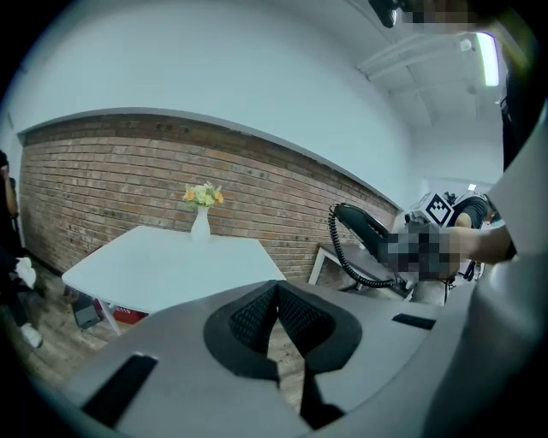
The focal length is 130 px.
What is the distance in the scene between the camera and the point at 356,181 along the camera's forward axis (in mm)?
1143

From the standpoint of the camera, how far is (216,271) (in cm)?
43.7

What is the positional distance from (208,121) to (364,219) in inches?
33.62

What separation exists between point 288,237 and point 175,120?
1.11 meters

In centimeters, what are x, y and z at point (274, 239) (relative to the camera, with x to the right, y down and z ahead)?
(0.0, 15.4, 96.5)

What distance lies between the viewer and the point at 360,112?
0.89 m

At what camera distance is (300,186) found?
3.138ft

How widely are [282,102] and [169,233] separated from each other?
3.394ft

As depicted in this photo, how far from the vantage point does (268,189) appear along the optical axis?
0.87 meters

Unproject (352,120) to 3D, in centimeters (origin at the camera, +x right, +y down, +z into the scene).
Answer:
(68.1, -86.4, 86.7)

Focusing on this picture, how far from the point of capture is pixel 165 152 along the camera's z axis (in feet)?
1.88

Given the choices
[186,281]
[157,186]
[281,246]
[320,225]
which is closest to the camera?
[186,281]

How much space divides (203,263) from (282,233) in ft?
2.06

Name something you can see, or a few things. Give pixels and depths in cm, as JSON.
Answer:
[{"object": "handset", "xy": [366, 228], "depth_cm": 23.3}]

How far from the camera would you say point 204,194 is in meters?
0.56

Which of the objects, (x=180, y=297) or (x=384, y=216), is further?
(x=384, y=216)

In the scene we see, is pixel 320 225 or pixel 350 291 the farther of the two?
pixel 350 291

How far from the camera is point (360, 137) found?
93.7 cm
